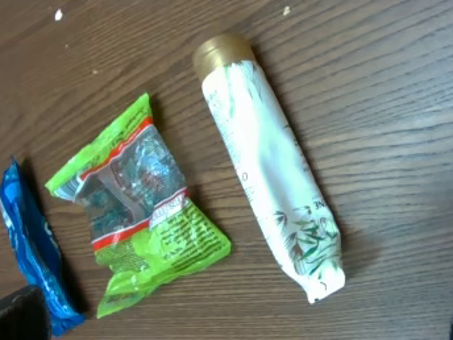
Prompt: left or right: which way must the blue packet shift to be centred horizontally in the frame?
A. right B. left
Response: A.

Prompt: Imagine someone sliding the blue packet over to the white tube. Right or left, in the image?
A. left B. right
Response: B.

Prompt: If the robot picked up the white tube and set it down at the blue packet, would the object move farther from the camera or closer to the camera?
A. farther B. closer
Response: A.

